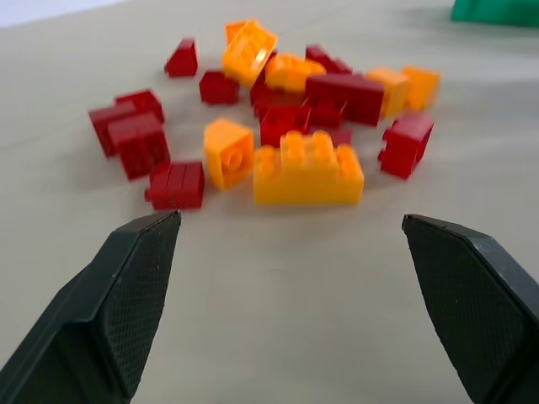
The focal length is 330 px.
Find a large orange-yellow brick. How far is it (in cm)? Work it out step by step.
Pixel: (229, 145)
Edges: (227, 120), (231, 185)
Apparent size = √((231 - 227)² + (185 - 120)²) = 65 px
Physical size ≈ 4.1 cm
Distance from the camera = focal length × physical size / apparent size = 330 × 4.1 / 65 = 20.8 cm
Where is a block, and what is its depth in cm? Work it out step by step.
Pixel: (396, 83)
Edges: (383, 67), (400, 111)
Apparent size = √((400 - 383)² + (111 - 67)²) = 47 px
Physical size ≈ 3.8 cm
Distance from the camera = focal length × physical size / apparent size = 330 × 3.8 / 47 = 26.7 cm
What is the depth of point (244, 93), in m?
0.310
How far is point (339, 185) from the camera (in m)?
0.184
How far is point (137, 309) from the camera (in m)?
0.069
